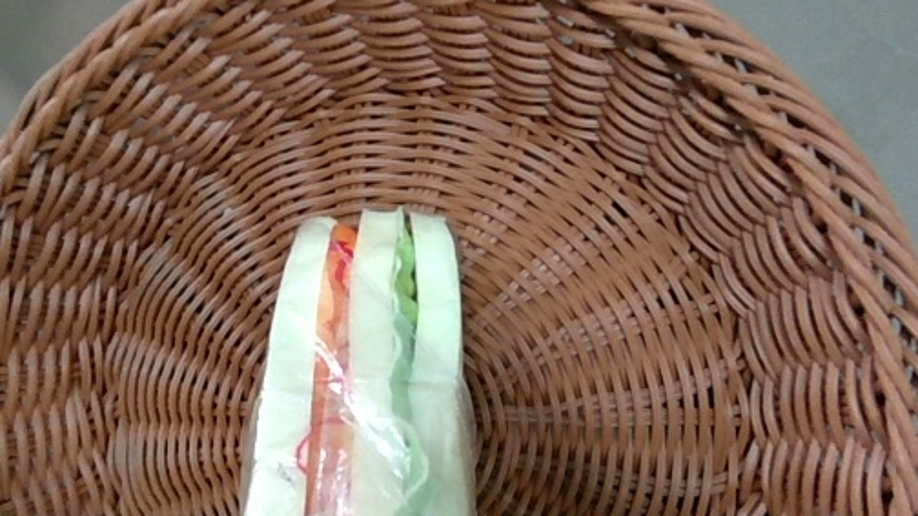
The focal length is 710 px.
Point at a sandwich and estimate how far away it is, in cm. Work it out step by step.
Pixel: (363, 482)
Edge pixels: (248, 458), (473, 477)
Size in the image = sqrt((473 - 248)^2 + (477 - 458)^2) = 226 px
True size ≈ 5.3 cm
Depth = focal length * true size / size in the image = 710 * 5.3 / 226 = 16.7 cm
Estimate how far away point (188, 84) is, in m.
0.224
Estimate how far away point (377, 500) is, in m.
0.154
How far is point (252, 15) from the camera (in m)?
0.210
